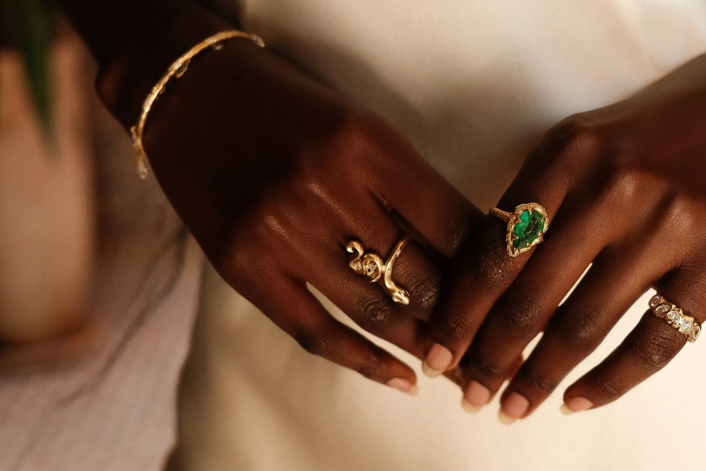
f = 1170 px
Input: how far is it the gold jewelry seen at (177, 74) to the white ceramic planter seen at (17, 192)
Output: about 1126 millimeters
Input: How much distance separates the camera from the white ceramic planter?
Output: about 1471 millimeters
